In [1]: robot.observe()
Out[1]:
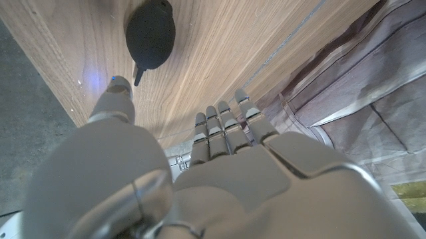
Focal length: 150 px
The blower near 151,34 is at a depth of 163 mm.
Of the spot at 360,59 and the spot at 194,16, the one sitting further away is the spot at 360,59.
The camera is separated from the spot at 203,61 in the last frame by 307 mm.
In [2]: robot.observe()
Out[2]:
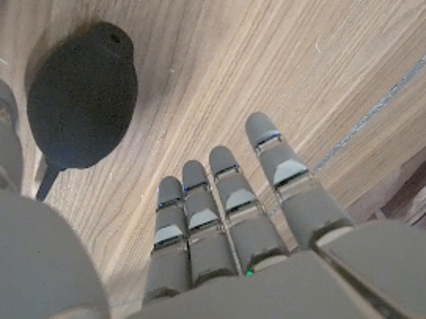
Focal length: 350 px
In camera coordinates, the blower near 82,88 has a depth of 169 mm.
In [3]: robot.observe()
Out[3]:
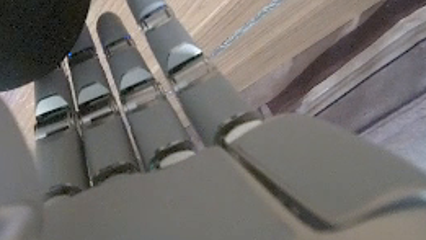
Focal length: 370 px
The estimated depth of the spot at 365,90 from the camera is 566 mm.
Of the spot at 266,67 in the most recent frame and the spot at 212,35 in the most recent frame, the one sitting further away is the spot at 266,67 in the most recent frame.
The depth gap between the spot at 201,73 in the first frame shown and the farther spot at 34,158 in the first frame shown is 273 mm.
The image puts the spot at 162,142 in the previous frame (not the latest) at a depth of 292 mm.
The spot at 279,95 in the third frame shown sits 655 mm from the camera.
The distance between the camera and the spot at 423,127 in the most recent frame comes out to 549 mm.
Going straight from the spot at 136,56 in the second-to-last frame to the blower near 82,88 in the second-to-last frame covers 55 mm.
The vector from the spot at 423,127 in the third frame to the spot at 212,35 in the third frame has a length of 318 mm.
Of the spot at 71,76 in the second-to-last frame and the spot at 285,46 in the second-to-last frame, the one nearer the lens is the spot at 71,76 in the second-to-last frame.
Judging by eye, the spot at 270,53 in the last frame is 539 mm from the camera.
